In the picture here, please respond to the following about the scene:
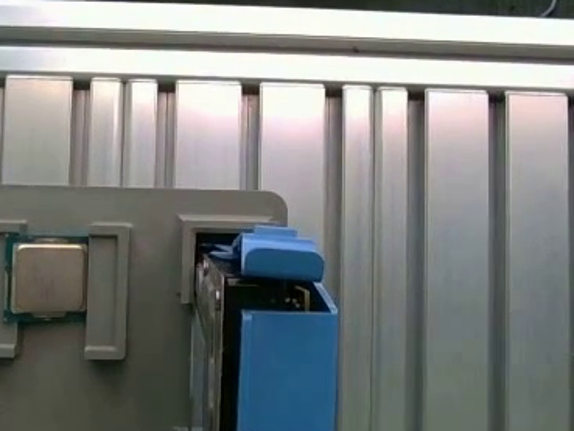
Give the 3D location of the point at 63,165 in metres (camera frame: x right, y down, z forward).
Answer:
(-0.102, -0.023, 0.271)

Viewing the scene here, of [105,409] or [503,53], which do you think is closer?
[105,409]

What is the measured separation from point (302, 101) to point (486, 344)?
14.3 cm

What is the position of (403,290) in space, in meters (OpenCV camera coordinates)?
(0.054, 0.035, 0.297)

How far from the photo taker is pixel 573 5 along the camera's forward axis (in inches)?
47.65

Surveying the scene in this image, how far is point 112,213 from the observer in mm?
267

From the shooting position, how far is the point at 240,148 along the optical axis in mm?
286

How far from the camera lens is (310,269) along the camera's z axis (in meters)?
0.12

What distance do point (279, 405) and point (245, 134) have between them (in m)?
0.18

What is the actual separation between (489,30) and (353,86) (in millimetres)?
72

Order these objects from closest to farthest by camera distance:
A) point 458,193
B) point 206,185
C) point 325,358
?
point 325,358
point 206,185
point 458,193

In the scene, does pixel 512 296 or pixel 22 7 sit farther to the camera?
pixel 512 296

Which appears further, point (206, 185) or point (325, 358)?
point (206, 185)

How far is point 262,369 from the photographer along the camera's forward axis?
0.405 ft

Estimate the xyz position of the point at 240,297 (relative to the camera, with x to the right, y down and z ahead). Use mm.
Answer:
(-10, 17, 128)

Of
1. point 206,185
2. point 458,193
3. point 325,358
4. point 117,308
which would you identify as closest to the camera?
point 325,358

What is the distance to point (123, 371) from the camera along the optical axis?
0.877ft

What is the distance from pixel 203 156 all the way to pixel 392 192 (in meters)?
0.09

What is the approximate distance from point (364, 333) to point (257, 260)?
18.3 cm

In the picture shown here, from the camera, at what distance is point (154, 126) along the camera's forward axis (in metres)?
0.28

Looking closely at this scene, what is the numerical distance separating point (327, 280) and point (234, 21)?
12.9 centimetres

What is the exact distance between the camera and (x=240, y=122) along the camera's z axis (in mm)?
286

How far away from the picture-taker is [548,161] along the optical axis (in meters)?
0.31
